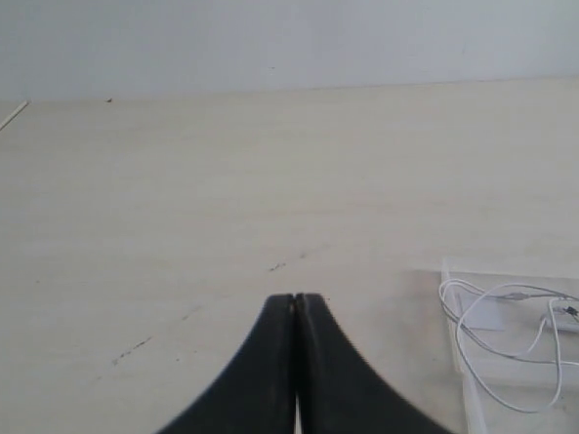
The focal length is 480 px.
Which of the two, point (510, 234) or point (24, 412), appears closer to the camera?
point (24, 412)

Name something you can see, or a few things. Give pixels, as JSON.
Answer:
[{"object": "cable", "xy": [510, 332]}]

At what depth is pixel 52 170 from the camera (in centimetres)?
52.4

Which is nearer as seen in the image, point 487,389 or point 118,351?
point 487,389

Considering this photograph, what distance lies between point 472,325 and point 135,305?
0.789 feet

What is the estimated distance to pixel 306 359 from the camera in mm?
89

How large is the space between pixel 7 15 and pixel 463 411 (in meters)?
0.655

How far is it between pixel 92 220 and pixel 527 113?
497 millimetres

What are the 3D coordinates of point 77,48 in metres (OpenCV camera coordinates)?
(-0.274, -0.219, 0.621)

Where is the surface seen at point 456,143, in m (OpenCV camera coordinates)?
(0.182, -0.080, 0.523)

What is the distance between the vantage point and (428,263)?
37.9cm

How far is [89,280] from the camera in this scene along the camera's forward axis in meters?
0.385

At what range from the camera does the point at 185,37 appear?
612mm

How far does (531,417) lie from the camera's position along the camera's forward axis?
0.279 meters

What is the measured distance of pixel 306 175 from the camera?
1.604 feet

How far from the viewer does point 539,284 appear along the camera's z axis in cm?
35.7

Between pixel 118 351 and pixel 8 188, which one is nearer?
pixel 118 351

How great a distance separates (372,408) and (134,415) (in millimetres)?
261
